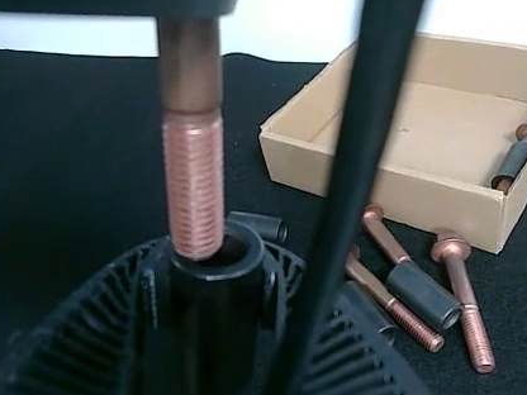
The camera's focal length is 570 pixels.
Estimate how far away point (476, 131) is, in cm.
36.9
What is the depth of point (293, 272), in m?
0.120
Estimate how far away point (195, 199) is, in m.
0.104
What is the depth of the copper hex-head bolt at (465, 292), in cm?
28.3
